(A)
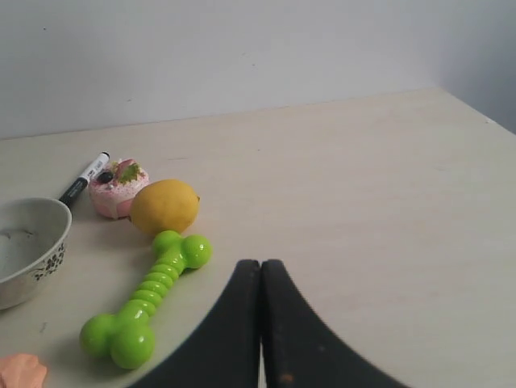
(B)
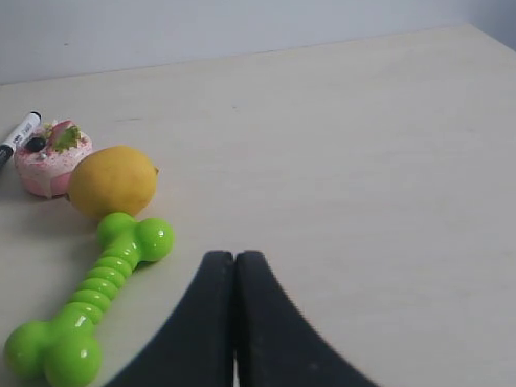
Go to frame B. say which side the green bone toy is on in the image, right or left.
left
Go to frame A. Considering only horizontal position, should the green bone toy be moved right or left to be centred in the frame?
right
